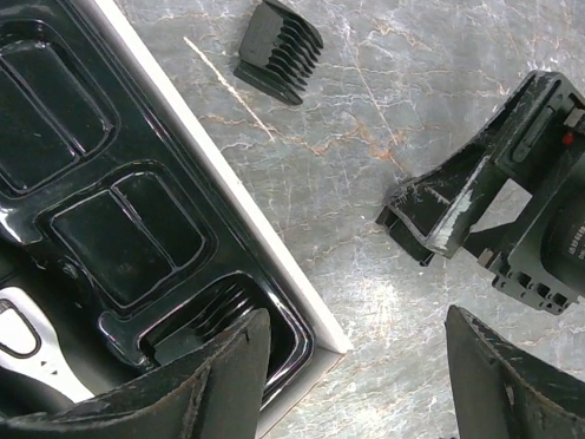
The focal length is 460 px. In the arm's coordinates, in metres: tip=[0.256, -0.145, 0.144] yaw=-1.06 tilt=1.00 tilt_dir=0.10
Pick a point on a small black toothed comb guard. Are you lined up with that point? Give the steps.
Small black toothed comb guard: pixel (281, 47)
Going straight down, the gripper lands at: (270, 303)
Error right in the picture ≈ 0.021 m
Error up in the picture ≈ 0.142 m
Picture right, in the arm's axes = (cos(yaw), sin(yaw)) = (cos(-1.06), sin(-1.06)) = (0.489, -0.872)
Picture up, in the arm's axes = (-sin(yaw), cos(yaw)) = (0.872, 0.489)
Move = error right × picture right + error up × picture up = 0.021 × (0.489, -0.872) + 0.142 × (0.872, 0.489) = (0.134, 0.051) m
Target = tip + move = (0.256, -0.145) + (0.134, 0.051) = (0.390, -0.094) m
Distance to move = √(0.134² + 0.051²) = 0.143 m
Lined up (within 0.02 m)? 0.143 ≥ 0.02, so no
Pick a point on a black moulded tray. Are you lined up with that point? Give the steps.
Black moulded tray: pixel (90, 183)
Going straight down, the gripper lands at: (270, 303)
Error right in the picture ≈ -0.074 m
Error up in the picture ≈ 0.050 m
Picture right, in the arm's axes = (cos(yaw), sin(yaw)) = (cos(-1.06), sin(-1.06)) = (0.489, -0.872)
Picture up, in the arm's axes = (-sin(yaw), cos(yaw)) = (0.872, 0.489)
Move = error right × picture right + error up × picture up = -0.074 × (0.489, -0.872) + 0.050 × (0.872, 0.489) = (0.007, 0.089) m
Target = tip + move = (0.256, -0.145) + (0.007, 0.089) = (0.263, -0.056) m
Distance to move = √(0.007² + 0.089²) = 0.089 m
Lined up (within 0.02 m)? 0.089 ≥ 0.02, so no
